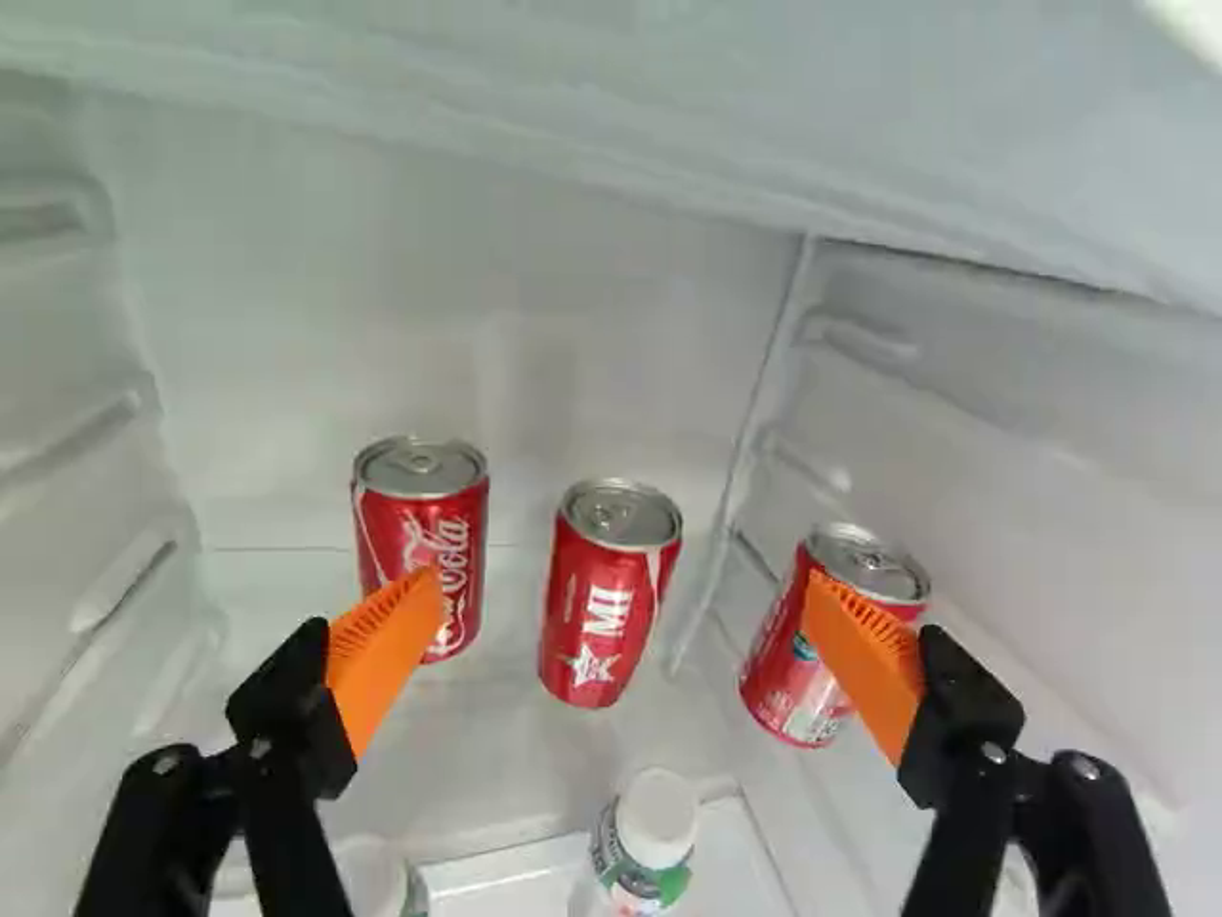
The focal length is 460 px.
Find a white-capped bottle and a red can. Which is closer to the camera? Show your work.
White-capped bottle: pixel (657, 822), depth ~ 22.0 cm
Red can: pixel (610, 598), depth ~ 19.1 cm
Depths: 19.1 < 22.0
Closer: red can
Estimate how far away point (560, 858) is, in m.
0.309
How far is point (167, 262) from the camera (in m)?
0.210
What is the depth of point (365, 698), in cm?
12.5
